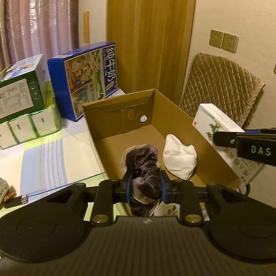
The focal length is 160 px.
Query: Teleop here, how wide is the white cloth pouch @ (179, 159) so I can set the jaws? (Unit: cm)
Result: About 8.5 centimeters
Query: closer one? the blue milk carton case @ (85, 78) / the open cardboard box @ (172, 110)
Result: The open cardboard box
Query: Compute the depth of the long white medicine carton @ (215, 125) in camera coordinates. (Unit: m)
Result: About 0.200 meters
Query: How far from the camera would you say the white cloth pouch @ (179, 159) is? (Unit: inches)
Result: About 14.0 inches
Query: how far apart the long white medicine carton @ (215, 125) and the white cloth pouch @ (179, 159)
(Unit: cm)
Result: About 17.2 centimeters
